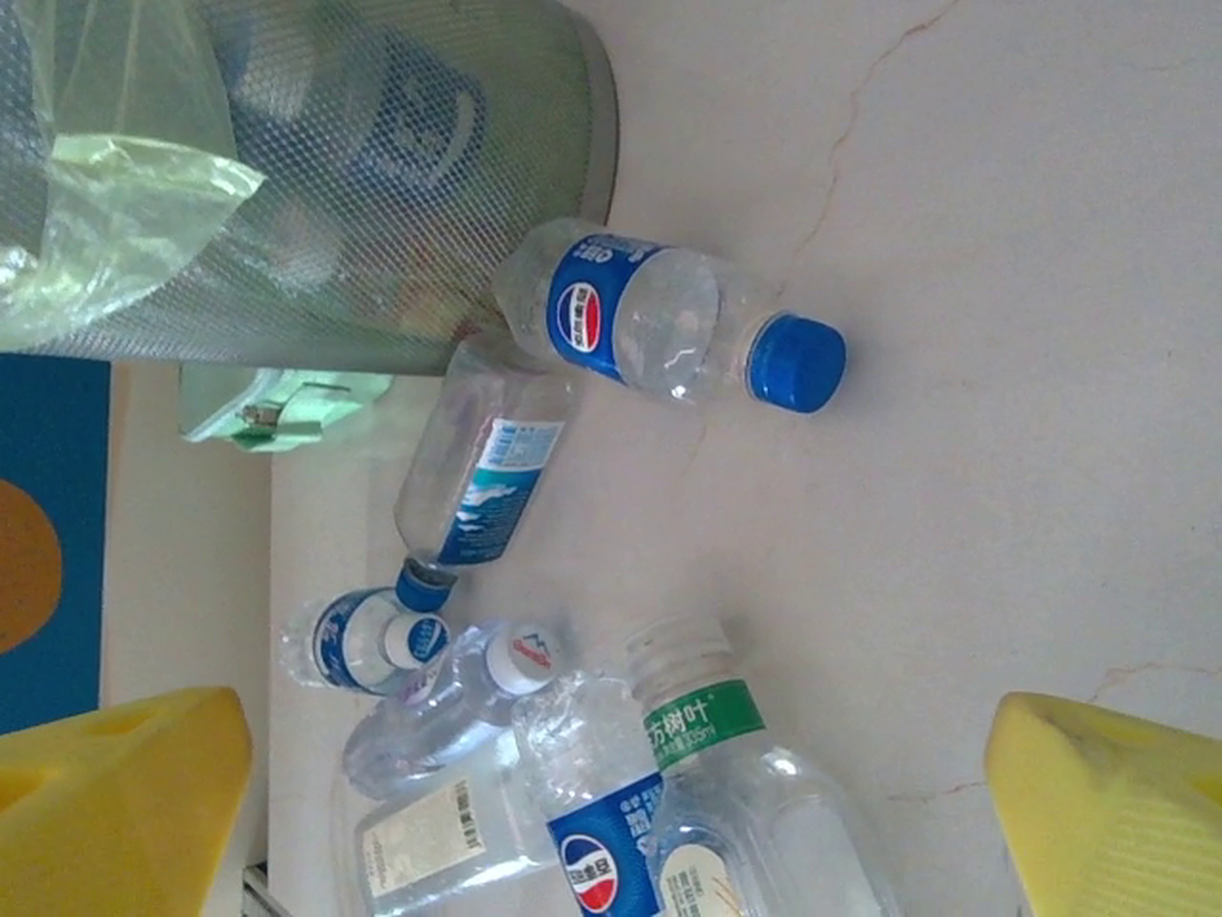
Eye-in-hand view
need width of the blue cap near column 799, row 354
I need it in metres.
0.031
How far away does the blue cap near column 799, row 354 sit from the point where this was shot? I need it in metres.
0.236
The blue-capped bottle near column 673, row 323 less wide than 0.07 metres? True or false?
true
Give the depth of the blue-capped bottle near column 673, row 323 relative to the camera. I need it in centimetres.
25.9
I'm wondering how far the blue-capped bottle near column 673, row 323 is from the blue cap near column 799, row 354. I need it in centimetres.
4.6
